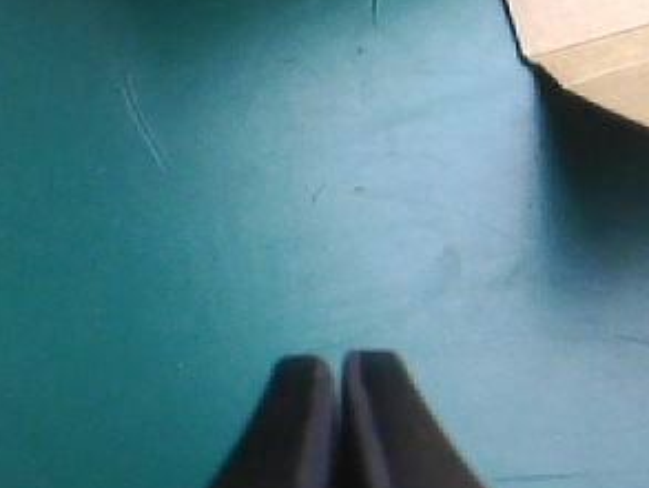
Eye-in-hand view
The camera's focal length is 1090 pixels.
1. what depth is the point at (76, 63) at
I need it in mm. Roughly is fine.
214
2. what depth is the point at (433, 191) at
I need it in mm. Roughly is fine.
210
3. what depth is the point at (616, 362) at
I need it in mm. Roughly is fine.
206
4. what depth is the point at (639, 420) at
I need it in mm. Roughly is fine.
205
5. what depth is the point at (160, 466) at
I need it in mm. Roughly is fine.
204
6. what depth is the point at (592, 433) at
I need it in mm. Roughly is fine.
205
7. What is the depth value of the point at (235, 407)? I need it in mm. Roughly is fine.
205
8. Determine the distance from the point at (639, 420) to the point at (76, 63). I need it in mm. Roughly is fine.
126
